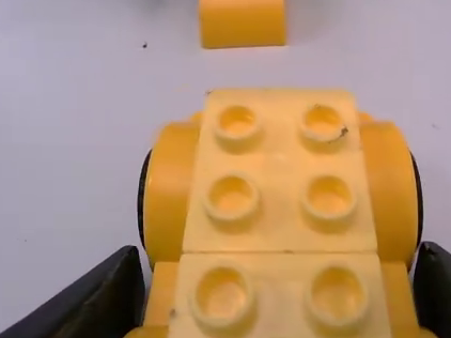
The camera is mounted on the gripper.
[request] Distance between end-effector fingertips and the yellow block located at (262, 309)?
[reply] 1.3 inches
